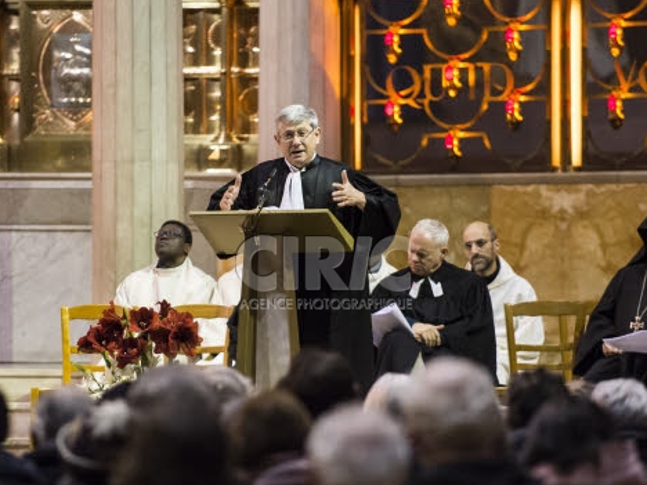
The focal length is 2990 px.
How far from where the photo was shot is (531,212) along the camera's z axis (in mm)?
25676

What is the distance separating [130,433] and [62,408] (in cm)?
187

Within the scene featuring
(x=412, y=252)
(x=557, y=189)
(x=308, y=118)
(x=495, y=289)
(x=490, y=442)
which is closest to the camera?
(x=490, y=442)

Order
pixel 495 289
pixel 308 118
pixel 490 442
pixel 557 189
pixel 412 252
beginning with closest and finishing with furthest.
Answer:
pixel 490 442
pixel 308 118
pixel 412 252
pixel 495 289
pixel 557 189

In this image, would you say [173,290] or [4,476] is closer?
[4,476]

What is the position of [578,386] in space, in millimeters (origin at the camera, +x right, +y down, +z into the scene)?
(1156, 652, 13541)

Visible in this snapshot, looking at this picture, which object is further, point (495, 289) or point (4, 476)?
point (495, 289)

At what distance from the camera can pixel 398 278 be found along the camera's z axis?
18.9 m

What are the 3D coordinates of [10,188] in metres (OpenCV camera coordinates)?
(-2.83, -0.49, 27.04)

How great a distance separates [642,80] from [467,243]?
559cm

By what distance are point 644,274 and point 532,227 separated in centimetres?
737

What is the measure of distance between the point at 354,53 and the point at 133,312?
11862mm

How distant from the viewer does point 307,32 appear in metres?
23.2

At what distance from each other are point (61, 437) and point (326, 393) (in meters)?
1.46

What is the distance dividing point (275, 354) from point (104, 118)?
317 inches

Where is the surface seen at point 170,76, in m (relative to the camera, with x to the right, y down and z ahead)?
(-1.13, -1.23, 22.14)

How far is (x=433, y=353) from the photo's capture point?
17947 mm

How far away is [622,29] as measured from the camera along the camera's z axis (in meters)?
26.4

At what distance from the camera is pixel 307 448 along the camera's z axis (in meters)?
7.30

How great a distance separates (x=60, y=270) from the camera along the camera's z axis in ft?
88.5

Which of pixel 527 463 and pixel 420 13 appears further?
pixel 420 13

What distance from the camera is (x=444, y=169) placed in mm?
27070

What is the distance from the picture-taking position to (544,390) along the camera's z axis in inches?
403
